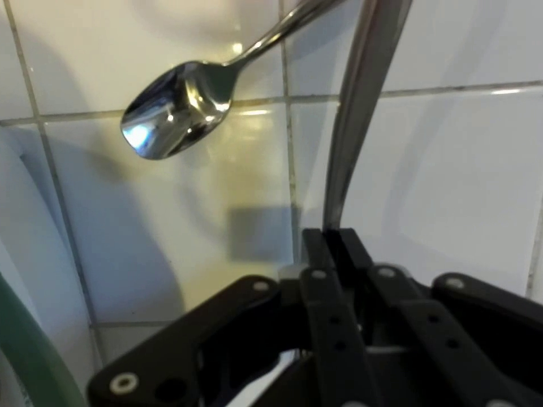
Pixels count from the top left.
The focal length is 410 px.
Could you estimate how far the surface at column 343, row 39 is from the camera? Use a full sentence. The z-distance from the camera to the surface at column 343, row 39 is 6.7 inches.
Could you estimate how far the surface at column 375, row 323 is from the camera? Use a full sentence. The z-distance from the camera to the surface at column 375, row 323 is 5.0 inches.
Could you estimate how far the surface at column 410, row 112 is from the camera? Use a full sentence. The z-distance from the camera to the surface at column 410, row 112 is 7.0 inches.
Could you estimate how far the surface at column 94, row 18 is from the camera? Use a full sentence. The z-distance from the camera to the surface at column 94, row 18 is 6.7 inches.
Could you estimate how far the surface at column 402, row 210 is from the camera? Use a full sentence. The z-distance from the camera to the surface at column 402, row 210 is 7.7 inches.
